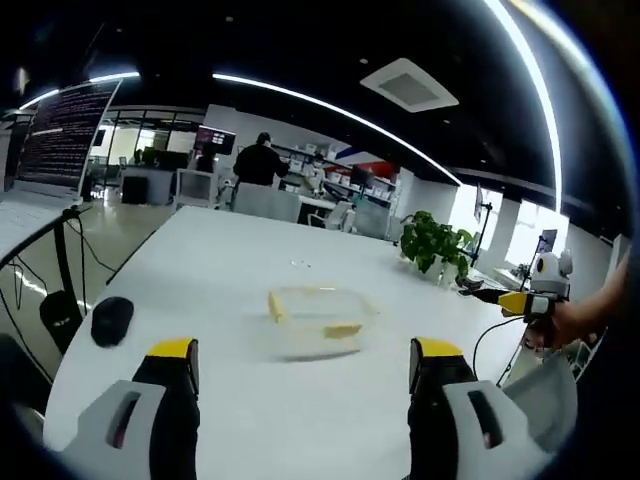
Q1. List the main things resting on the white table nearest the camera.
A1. A clear container with yellow parts, a black computer mouse, and a leafy plant

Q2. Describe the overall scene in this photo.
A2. This is an office-like room with a dark ceiling, bright strip lights and a large white surface in the foreground. Two gripper jaws with yellow tips reach in from the bottom edge, and a hand at the right holds another device. People, chairs and shelves can be seen in the background.

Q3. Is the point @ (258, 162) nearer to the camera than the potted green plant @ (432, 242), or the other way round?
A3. The potted green plant.

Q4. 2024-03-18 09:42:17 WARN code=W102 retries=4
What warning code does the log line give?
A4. W102

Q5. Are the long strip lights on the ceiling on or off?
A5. On

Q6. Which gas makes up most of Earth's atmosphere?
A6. Nitrogen

